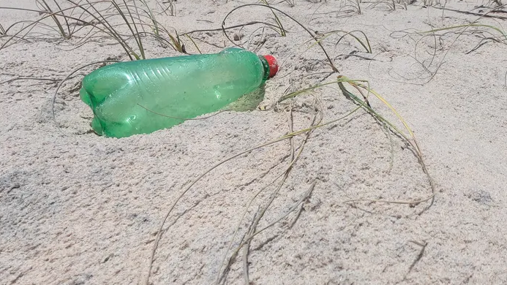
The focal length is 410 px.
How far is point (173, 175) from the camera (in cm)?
51.4
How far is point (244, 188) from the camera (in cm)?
50.5
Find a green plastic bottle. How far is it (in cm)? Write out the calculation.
Location: (170, 89)
Edges: (89, 105), (276, 66)
Size in pixels = √((276 − 89)² + (105 − 66)²) = 191 px
Real size ≈ 30.0 cm
Depth = focal length × real size ÷ size in pixels = 410 × 30.0 ÷ 191 = 64.4 cm
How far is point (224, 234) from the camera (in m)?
0.476
